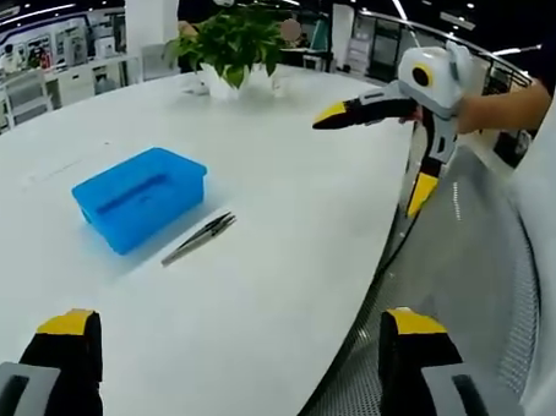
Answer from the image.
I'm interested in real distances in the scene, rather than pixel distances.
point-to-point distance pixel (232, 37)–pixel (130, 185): 529 mm
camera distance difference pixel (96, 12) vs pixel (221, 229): 2556 mm
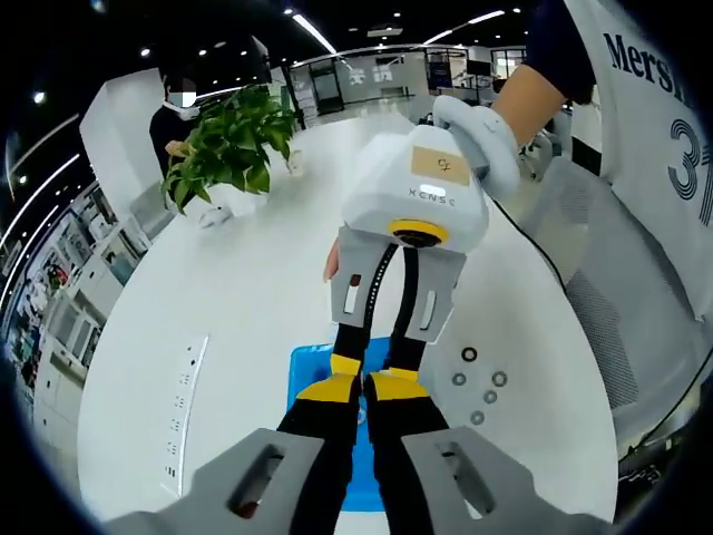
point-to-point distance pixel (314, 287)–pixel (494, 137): 323 mm
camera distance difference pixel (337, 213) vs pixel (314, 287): 143 mm
